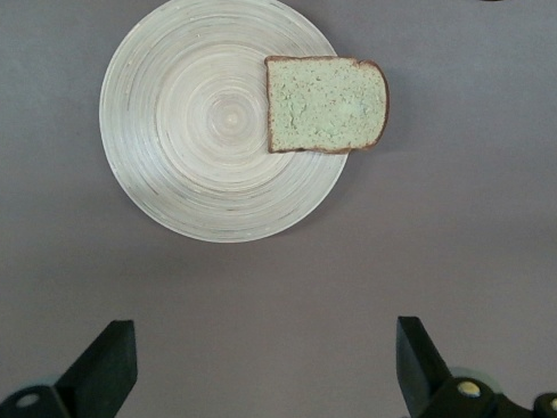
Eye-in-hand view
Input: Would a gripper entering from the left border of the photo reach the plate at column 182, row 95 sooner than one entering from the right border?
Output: yes
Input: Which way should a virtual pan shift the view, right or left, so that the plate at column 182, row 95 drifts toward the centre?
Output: left
